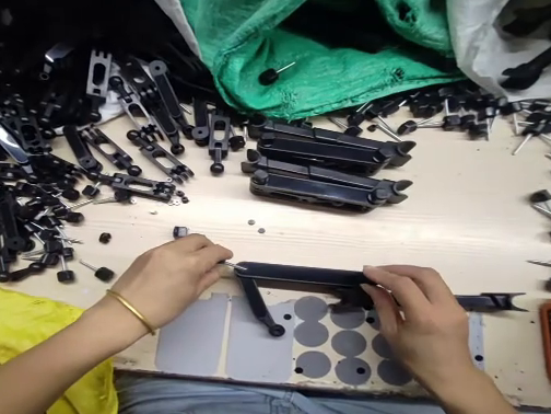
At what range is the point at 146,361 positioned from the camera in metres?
0.30

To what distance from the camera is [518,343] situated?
0.35m

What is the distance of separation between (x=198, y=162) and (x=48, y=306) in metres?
0.25

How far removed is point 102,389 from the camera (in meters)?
0.27

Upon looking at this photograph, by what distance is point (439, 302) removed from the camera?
0.853ft

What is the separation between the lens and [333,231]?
376 millimetres

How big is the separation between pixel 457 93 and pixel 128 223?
39.6 cm

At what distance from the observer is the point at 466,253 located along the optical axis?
1.271ft

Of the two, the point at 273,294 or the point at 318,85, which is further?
the point at 318,85

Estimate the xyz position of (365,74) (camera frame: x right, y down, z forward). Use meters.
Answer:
(0.089, -0.178, 0.418)

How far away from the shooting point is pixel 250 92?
39.7 cm

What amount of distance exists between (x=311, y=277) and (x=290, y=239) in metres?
0.06

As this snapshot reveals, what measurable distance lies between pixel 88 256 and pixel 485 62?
48.2 centimetres

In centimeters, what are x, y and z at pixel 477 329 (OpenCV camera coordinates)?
(19.6, 16.1, 35.4)

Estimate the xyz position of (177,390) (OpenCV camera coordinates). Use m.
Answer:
(-0.111, 0.276, 0.344)

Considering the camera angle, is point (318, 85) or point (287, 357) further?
point (318, 85)

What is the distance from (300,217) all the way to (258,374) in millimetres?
217

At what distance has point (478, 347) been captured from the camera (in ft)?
1.14

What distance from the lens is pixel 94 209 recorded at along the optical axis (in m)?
0.36

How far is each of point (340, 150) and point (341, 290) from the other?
0.18m
